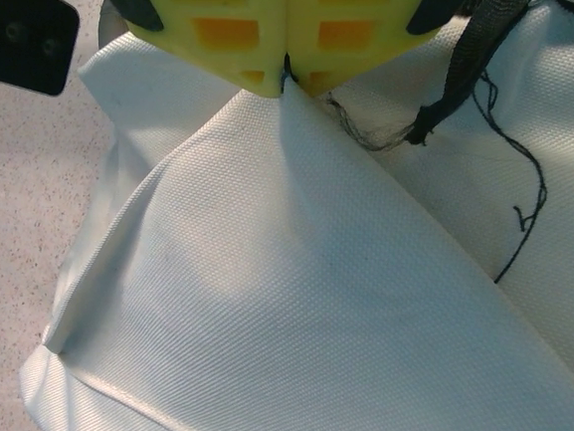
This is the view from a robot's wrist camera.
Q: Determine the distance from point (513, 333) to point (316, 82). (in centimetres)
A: Straight line: 7.3 centimetres.
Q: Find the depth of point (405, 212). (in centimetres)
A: Maybe 8.9 centimetres.
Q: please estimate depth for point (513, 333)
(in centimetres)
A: About 8.9 centimetres.
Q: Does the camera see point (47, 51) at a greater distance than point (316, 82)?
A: Yes
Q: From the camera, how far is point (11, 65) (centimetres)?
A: 16.2 centimetres.
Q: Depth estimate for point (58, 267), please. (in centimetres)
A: It's roughly 35.2 centimetres from the lens.
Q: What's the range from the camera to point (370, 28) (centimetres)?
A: 6.6 centimetres or so.
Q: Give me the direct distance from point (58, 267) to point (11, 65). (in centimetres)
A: Best guess: 23.8 centimetres.
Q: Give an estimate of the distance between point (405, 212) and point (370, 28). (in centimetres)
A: Roughly 4.1 centimetres in a straight line.
